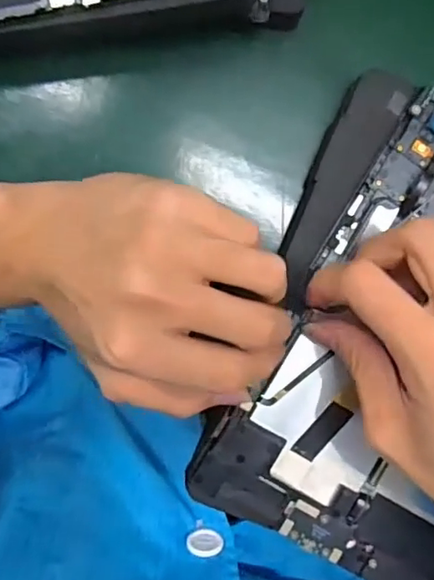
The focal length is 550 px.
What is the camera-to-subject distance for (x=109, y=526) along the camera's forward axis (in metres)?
0.300

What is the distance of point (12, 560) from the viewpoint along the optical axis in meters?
0.248

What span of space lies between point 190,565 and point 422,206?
22.3cm

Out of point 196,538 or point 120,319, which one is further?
point 196,538

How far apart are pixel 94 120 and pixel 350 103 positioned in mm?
137

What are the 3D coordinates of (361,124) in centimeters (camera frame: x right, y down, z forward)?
(7.7, -8.8, 28.5)

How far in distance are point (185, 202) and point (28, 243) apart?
0.074 metres

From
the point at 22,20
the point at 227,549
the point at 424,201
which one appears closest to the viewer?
the point at 22,20

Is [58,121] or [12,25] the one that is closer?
[12,25]

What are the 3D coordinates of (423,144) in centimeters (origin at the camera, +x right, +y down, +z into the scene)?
(10.9, -7.7, 28.0)

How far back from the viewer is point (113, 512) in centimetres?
30.9

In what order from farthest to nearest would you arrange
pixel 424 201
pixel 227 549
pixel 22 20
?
pixel 227 549 → pixel 424 201 → pixel 22 20

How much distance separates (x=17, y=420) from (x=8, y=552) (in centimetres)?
16.1

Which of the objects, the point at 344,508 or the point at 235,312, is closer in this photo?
the point at 235,312

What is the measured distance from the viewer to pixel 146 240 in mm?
219

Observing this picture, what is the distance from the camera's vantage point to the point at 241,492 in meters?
0.289

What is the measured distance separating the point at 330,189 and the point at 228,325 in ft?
0.356

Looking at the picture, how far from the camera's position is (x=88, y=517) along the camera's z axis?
0.977 ft

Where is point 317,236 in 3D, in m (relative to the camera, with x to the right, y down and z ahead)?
(0.053, -0.028, 0.286)

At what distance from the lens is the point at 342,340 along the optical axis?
27.0 centimetres

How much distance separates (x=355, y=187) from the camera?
28.4 centimetres

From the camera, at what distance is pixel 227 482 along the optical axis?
0.288m

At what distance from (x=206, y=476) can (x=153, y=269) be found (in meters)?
0.126
